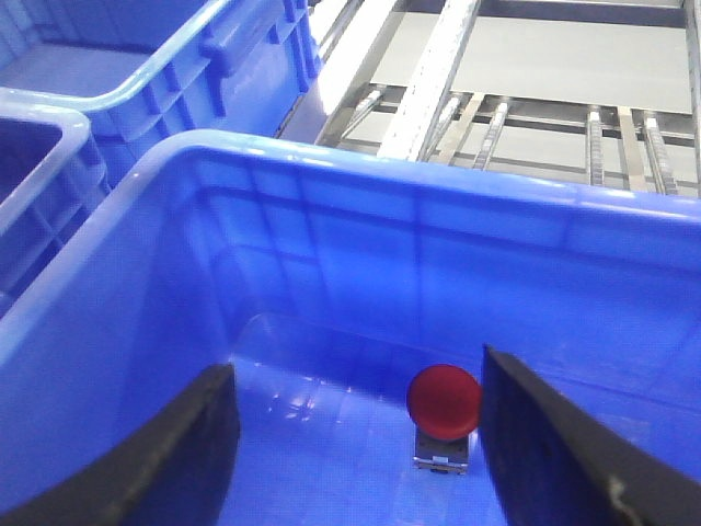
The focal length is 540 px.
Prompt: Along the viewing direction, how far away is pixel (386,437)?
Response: 34 cm

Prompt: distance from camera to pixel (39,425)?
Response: 24 cm

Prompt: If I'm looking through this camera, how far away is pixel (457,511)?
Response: 32 cm

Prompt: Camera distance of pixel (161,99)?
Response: 36 cm

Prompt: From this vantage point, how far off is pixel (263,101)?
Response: 50 cm

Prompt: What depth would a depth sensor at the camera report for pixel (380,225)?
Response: 29 cm

